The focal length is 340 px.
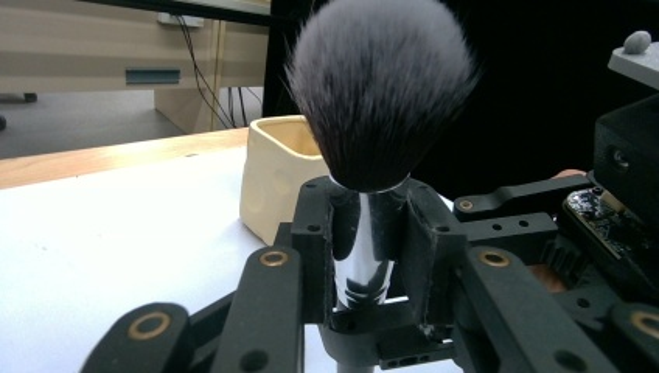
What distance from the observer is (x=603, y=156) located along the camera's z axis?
123mm

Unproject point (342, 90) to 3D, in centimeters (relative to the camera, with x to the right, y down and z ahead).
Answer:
(0.3, -2.1, 7.3)

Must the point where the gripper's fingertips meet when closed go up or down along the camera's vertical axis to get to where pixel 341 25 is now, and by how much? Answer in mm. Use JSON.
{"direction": "up", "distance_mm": 41}

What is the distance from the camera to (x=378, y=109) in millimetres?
73

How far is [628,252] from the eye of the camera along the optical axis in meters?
0.106

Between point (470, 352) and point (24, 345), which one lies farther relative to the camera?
point (24, 345)

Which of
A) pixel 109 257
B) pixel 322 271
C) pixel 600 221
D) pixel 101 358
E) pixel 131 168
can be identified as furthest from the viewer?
pixel 131 168

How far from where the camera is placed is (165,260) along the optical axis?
0.938 feet

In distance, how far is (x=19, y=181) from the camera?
0.352m

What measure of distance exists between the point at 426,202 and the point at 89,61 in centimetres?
147.4

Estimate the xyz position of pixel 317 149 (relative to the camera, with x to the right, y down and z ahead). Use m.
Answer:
(-0.013, -0.039, 0.357)

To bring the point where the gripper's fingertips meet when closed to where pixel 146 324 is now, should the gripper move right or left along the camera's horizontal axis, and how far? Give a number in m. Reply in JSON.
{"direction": "left", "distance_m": 0.042}

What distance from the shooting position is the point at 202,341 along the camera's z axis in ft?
0.222

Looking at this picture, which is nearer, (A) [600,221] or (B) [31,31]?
(A) [600,221]

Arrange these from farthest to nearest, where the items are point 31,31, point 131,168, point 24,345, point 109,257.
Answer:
1. point 31,31
2. point 131,168
3. point 109,257
4. point 24,345

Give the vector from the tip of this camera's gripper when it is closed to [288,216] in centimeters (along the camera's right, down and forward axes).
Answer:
(-4.6, 1.9, 18.0)

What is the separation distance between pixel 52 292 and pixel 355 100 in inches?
10.91

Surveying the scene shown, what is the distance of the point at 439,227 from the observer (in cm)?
7.9

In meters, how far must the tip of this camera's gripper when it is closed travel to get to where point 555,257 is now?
0.077

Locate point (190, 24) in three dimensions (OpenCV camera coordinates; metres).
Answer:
(-0.560, -0.653, 1.346)

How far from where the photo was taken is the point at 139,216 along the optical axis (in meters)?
0.322

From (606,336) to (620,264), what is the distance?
0.122 feet

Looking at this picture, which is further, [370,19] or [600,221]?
[600,221]

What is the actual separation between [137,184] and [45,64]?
3.658 feet

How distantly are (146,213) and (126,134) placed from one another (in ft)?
5.243

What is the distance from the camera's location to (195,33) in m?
1.382

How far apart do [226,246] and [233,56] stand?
1.452 m
